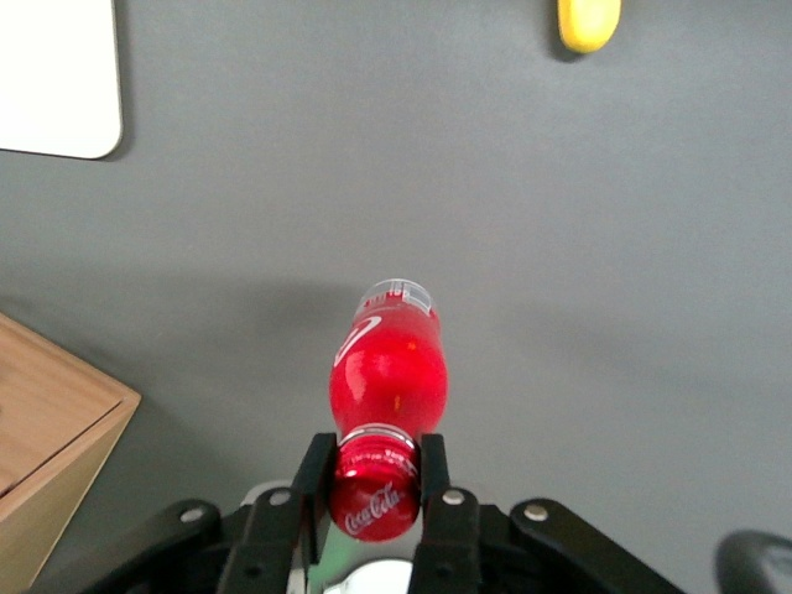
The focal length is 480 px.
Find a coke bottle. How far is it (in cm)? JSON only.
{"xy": [389, 378], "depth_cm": 17.2}
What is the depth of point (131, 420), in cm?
56.9
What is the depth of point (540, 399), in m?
0.555
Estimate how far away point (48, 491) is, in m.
0.436
